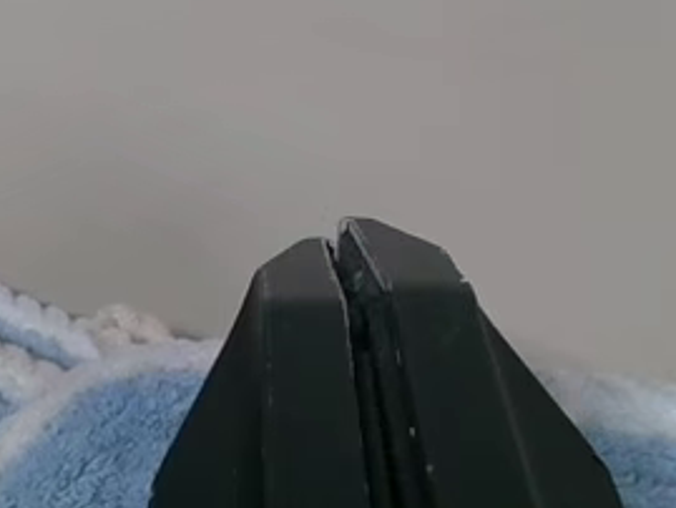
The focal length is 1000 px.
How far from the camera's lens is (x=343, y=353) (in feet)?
0.237

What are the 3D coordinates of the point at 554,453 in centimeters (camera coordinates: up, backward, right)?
(-1.3, -6.7, 1.4)

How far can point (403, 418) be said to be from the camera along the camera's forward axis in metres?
0.067

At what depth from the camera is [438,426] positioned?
66 mm

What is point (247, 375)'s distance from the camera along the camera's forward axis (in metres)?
0.072

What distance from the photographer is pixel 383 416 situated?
0.228 ft

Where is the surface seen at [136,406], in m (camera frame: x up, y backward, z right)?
(-0.016, -0.106, -0.022)

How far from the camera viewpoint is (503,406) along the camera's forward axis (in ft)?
0.224

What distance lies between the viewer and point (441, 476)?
62 millimetres

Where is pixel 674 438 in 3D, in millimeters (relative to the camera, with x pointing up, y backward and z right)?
(-19, -107, 34)

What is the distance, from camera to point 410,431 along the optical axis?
0.066 m

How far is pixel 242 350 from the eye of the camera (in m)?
0.076
